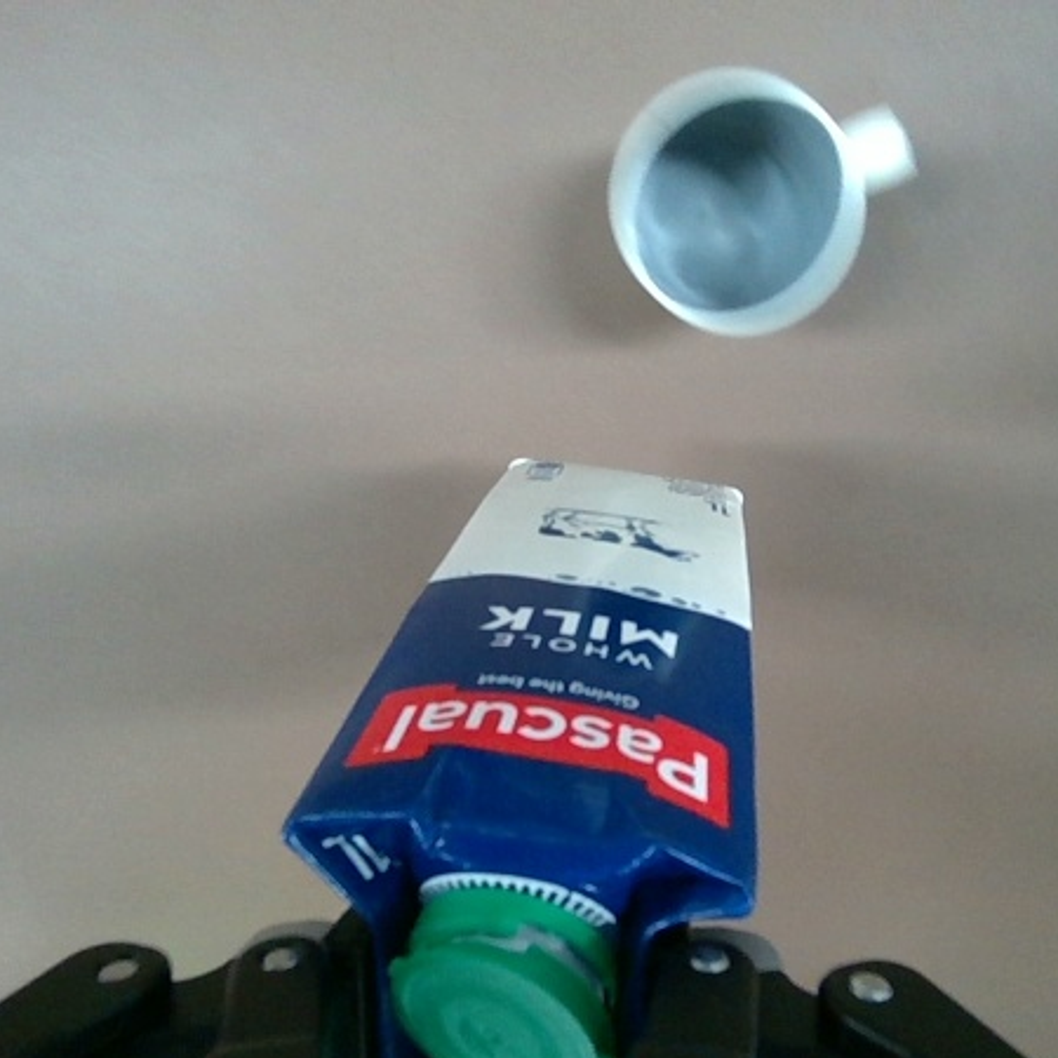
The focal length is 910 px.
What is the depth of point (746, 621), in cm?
17.7
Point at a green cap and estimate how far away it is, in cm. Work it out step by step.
Position in the image: (506, 1012)
Opposite edges: (406, 952), (614, 1041)
Apparent size = sqrt((614 - 406)**2 + (1041 - 952)**2) = 226 px
Actual size ~ 2.9 cm
Depth = focal length * actual size / apparent size = 910 * 2.9 / 226 = 11.7 cm
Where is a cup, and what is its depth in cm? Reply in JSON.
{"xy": [739, 201], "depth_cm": 39.7}
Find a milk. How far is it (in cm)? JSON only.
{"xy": [558, 720], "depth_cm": 13.7}
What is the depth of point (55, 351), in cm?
43.3
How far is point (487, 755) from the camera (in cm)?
12.9
